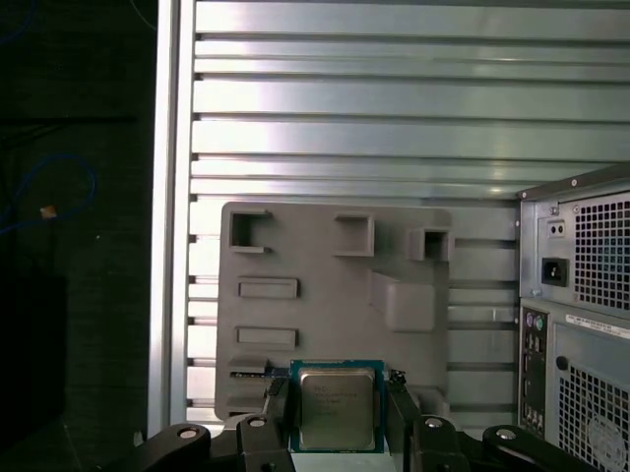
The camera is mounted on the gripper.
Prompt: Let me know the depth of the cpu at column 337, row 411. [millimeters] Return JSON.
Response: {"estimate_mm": 152}

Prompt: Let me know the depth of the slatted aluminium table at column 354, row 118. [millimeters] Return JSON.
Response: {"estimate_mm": 382}

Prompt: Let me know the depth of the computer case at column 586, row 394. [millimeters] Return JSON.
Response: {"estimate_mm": 275}

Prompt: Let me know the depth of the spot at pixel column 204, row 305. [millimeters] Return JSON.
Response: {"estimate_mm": 379}

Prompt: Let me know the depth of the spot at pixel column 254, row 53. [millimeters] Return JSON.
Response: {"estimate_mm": 383}

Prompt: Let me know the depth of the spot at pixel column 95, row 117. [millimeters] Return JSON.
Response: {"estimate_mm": 1231}

